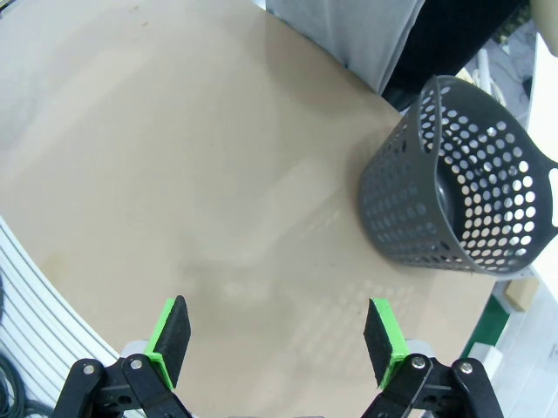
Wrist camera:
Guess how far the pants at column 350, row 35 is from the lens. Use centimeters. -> 43.7cm
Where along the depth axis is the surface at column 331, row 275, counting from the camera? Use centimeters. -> 43.5cm
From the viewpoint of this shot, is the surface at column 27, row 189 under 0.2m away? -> No
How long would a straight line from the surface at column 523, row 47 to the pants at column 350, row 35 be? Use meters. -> 3.027m
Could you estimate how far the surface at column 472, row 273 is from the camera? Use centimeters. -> 49.0cm
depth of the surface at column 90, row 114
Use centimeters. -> 41.0cm
